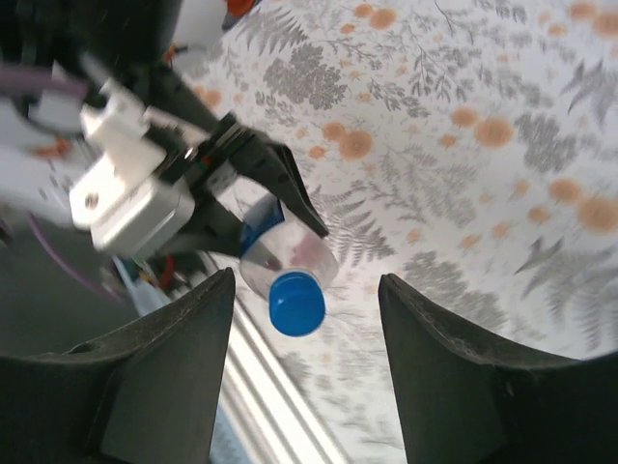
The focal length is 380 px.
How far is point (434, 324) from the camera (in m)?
0.092
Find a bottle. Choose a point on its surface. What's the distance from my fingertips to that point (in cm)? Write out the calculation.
Where the fingertips would meet: pixel (306, 279), depth ≈ 14.9 cm
Bottle: pixel (288, 265), depth ≈ 22.4 cm
Forward = object depth - fingertip depth = 22.4 - 14.9 = 7.5 cm
Right of the fingertips ≈ -1.2 cm
Down from the fingertips ≈ 0.1 cm
Distance = sqrt(forward^2 + right^2 + down^2) = sqrt(7.5^2 + (-1.2)^2 + 0.1^2) = 7.6 cm
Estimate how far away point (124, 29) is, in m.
0.194
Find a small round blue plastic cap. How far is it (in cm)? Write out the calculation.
Position in the image: (296, 304)
Edges: (297, 272), (297, 335)
Size in pixels = 335 - 272 = 63 px
Physical size ≈ 3.4 cm
Distance from the camera = focal length * physical size / size in pixels = 380 * 3.4 / 63 = 20.5 cm
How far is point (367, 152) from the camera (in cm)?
51.3
